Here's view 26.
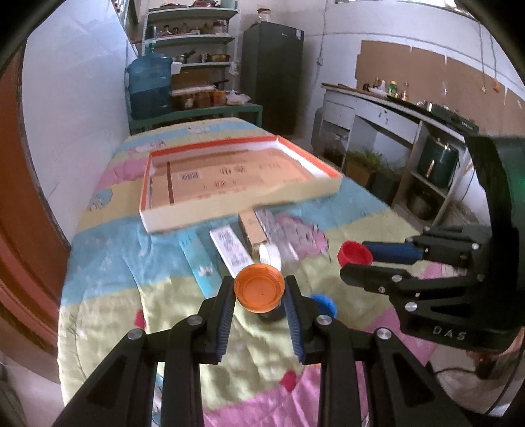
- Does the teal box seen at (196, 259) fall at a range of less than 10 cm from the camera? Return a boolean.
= false
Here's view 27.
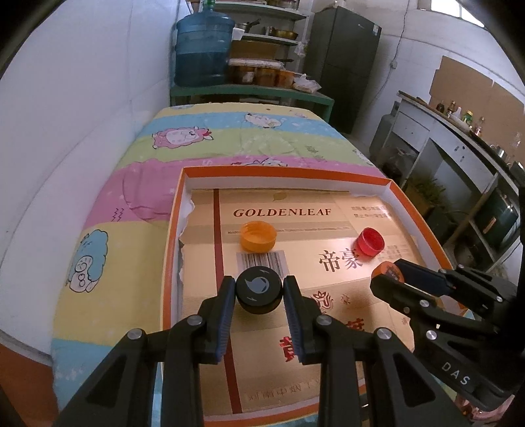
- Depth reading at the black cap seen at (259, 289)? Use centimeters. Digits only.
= 11.7
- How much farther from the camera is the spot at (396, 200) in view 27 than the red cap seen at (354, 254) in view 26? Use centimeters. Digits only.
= 9.8
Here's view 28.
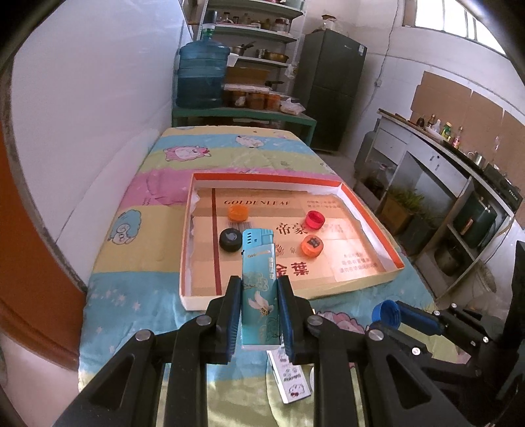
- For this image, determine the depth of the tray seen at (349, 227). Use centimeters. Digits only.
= 32.9
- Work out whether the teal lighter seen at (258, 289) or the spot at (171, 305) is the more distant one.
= spot at (171, 305)
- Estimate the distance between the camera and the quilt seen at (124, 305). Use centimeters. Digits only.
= 17.0
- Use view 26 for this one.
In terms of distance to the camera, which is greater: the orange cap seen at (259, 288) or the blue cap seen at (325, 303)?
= blue cap
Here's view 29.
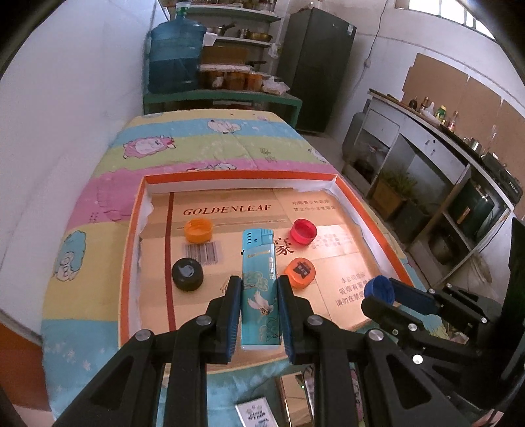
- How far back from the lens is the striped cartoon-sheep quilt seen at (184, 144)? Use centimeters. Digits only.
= 36.5
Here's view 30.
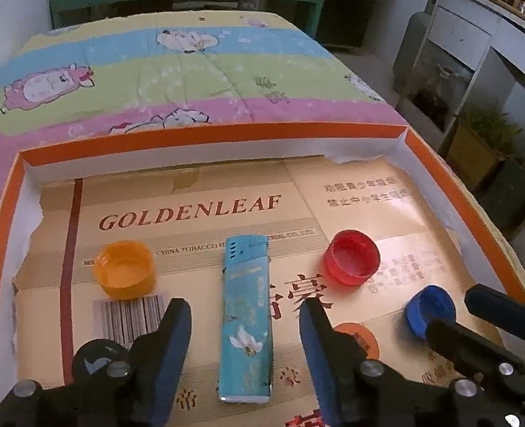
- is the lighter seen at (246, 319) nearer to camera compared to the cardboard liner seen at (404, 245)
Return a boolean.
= true
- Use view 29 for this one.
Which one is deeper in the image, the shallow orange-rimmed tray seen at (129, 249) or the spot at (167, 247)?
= spot at (167, 247)
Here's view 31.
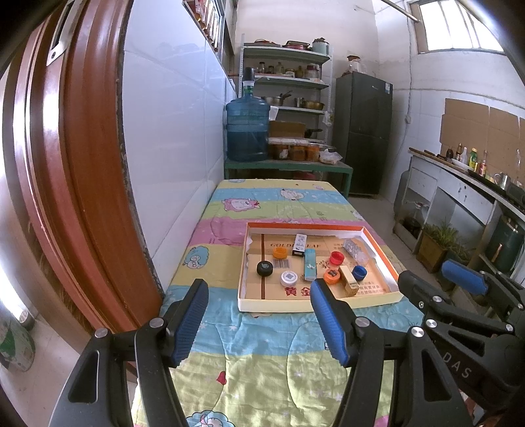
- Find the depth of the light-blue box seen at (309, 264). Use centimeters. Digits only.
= 36.8
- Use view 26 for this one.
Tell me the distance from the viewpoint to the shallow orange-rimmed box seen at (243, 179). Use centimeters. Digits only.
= 32.3
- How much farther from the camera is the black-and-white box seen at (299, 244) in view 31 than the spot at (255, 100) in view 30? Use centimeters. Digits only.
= 12.6
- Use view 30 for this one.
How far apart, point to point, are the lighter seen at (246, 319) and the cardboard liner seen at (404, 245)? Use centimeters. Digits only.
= 12.2
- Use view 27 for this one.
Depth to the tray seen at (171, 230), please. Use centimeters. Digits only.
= 14.5
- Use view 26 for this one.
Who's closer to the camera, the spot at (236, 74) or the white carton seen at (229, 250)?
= white carton seen at (229, 250)
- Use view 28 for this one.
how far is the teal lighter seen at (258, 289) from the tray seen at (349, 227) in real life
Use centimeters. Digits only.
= 26.7
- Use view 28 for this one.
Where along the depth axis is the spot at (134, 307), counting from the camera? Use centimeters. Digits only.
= 17.3
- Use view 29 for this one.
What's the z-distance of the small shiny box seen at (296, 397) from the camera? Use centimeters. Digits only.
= 11.2
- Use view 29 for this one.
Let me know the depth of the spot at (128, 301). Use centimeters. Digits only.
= 13.5
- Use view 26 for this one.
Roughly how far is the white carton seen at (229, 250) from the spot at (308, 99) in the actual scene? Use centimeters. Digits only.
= 252.3
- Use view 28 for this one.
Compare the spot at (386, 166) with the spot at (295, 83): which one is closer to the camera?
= spot at (386, 166)
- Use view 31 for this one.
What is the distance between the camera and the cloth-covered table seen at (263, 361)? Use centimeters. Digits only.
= 22.2
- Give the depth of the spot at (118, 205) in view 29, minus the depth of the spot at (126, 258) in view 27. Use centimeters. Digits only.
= 7.4
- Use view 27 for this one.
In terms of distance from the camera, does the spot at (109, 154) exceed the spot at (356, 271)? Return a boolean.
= true
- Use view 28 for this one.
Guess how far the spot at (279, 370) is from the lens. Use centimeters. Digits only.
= 14.9
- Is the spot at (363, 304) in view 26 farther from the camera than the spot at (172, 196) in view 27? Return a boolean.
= false
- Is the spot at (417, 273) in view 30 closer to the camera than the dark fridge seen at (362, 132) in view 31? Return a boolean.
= true
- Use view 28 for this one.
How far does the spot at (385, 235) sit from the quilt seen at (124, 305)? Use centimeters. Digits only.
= 37.4
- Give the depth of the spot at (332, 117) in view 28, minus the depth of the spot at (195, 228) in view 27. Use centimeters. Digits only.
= 172.2
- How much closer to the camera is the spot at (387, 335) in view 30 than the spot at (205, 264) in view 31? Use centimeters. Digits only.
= 23.0
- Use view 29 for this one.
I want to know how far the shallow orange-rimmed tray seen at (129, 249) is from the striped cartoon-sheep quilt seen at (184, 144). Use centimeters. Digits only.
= 28.2
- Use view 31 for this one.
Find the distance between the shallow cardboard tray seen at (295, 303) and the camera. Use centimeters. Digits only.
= 27.8
